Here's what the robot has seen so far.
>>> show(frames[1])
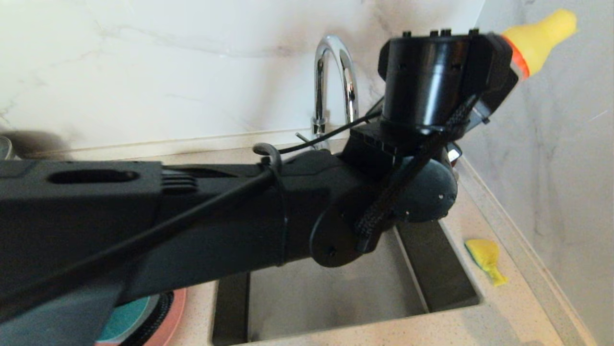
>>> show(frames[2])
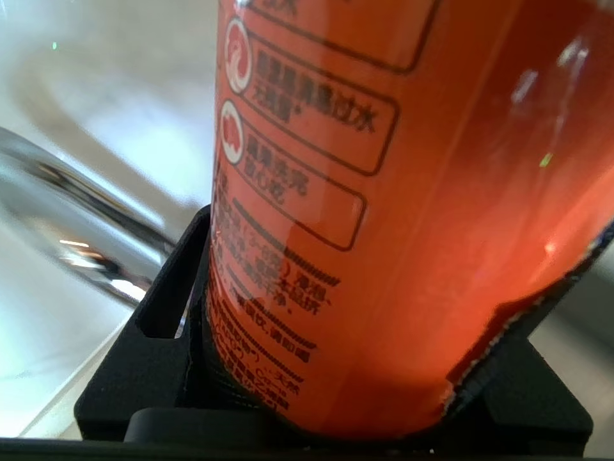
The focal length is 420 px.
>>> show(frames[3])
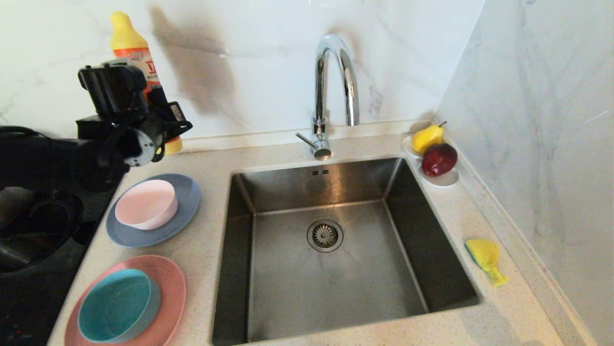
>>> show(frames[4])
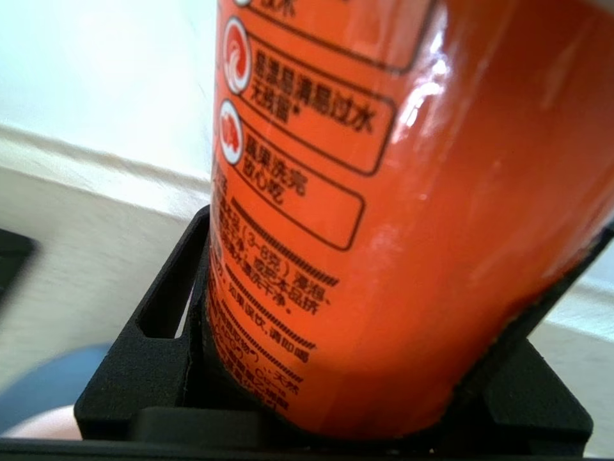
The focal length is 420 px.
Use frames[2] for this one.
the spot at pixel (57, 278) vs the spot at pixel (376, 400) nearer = spot at pixel (376, 400)
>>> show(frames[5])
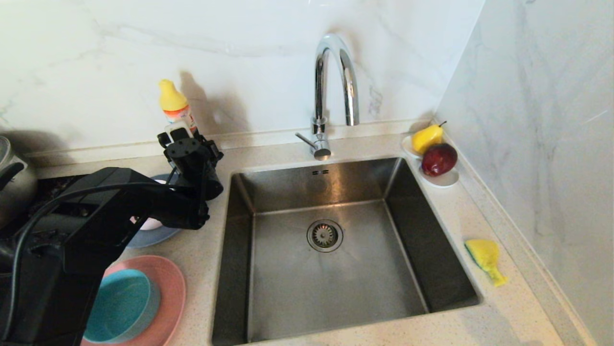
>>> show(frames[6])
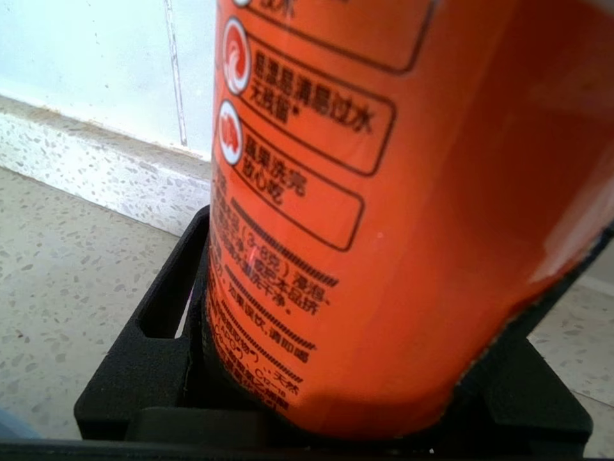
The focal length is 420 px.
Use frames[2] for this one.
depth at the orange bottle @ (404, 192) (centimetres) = 4.8
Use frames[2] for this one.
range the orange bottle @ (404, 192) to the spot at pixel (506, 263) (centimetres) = 1.6
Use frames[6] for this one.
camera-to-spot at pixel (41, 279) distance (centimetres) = 18.4
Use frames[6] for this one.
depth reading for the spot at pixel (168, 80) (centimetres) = 18.4
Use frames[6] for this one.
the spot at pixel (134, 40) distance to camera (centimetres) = 17.8
